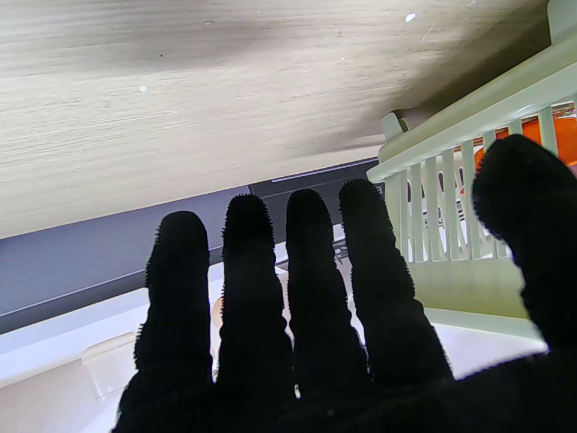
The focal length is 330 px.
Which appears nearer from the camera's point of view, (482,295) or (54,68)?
(54,68)

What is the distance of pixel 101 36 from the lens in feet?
0.455

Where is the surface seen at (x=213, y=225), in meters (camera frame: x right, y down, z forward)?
(-0.125, 0.015, 0.562)

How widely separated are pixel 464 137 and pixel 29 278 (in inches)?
21.81

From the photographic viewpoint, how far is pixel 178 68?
0.570ft

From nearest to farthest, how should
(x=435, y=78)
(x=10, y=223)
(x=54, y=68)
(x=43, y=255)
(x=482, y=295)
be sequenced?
(x=54, y=68), (x=482, y=295), (x=435, y=78), (x=10, y=223), (x=43, y=255)

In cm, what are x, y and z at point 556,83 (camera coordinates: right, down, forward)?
(15.1, -7.5, 17.4)

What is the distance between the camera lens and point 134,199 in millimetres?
400

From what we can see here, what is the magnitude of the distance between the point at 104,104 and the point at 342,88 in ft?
0.527

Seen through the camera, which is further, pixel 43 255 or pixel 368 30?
pixel 43 255

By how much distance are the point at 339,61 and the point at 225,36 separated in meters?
0.081

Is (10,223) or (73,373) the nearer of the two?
(10,223)

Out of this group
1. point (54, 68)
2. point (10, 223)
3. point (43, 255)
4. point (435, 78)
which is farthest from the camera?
point (43, 255)

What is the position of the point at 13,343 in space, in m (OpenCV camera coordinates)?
(-0.356, 0.164, 0.445)

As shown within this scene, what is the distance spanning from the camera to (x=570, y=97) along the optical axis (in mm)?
177

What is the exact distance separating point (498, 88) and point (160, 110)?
22.4 centimetres

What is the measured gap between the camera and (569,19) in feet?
0.601

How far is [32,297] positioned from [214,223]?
0.866 feet

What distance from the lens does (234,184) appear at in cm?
46.1

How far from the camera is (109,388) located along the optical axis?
0.444 m

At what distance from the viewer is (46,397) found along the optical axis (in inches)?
18.30

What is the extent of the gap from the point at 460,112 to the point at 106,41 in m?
0.229

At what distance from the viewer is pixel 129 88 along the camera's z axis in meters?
0.180
